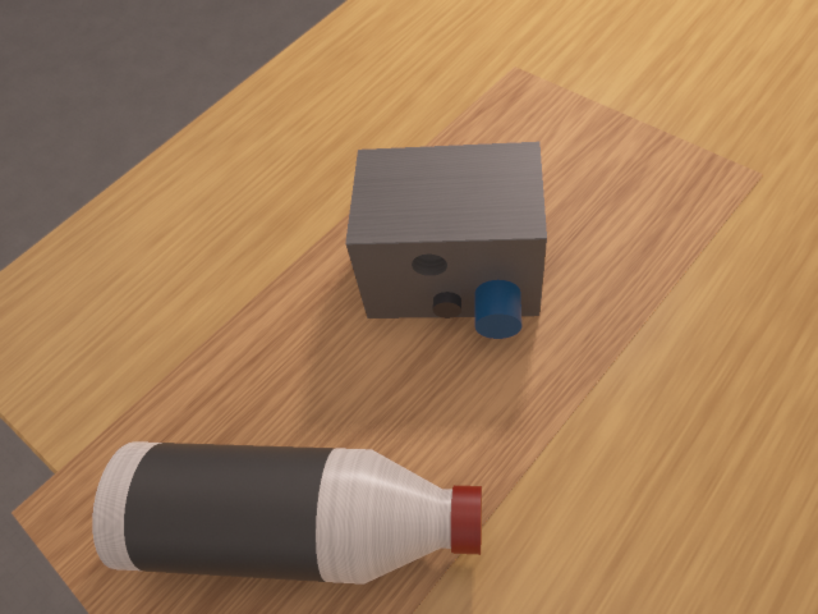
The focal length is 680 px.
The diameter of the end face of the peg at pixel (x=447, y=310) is 1.6 centimetres.
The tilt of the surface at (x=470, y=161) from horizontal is 0°.
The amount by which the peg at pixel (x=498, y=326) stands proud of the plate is 2.3 centimetres.
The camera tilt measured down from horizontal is 56°.
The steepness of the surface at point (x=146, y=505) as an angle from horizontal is 17°.
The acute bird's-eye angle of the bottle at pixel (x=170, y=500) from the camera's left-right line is 4°.
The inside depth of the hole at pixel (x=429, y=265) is 1.1 centimetres.
